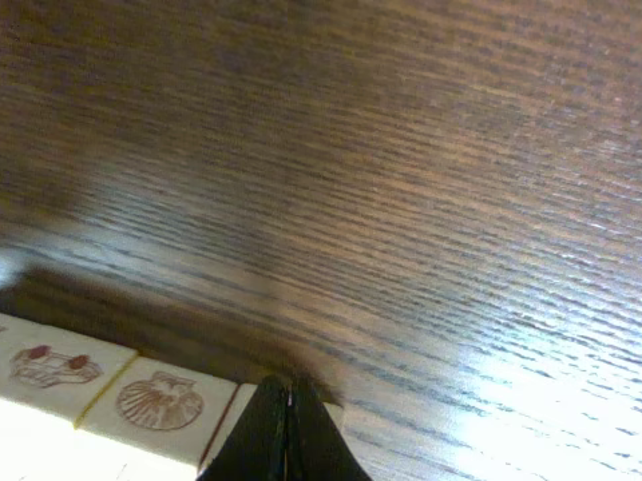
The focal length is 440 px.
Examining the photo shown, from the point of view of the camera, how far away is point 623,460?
112mm

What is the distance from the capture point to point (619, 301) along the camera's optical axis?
0.100 meters

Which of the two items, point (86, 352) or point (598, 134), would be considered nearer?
point (598, 134)

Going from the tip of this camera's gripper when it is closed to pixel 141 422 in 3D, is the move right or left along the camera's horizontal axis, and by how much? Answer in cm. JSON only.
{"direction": "left", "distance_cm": 3.3}

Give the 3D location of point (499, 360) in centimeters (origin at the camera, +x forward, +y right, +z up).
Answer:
(10.8, 4.3, -2.9)

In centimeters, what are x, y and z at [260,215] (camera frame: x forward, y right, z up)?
(10.4, -1.5, 0.6)

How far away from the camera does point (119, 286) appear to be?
116 millimetres

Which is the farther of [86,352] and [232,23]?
[86,352]

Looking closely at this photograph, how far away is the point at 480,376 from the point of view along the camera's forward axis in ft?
0.361

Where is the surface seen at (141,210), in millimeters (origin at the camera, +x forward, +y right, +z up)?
(108, -46, 8)

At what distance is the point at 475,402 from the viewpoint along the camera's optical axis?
0.113 m

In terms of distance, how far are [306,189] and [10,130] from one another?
0.079 metres

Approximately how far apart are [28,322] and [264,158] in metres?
0.087

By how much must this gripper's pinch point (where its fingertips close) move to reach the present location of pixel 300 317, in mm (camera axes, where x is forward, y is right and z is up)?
(17, 3, 15)

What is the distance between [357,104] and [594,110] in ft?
0.150

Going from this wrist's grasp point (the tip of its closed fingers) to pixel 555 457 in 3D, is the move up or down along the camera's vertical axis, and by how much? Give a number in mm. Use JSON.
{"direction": "down", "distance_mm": 20}

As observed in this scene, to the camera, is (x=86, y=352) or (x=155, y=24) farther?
(x=86, y=352)

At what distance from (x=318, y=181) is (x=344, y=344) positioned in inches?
1.67

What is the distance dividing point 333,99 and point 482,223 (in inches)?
1.66

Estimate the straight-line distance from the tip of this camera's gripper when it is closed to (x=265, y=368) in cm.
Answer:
2.4

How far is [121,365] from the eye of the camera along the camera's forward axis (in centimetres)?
11.2

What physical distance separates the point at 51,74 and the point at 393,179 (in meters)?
0.086

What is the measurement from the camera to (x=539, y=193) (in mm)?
95

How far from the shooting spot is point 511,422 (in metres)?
0.113

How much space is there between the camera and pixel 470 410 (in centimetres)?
11.3
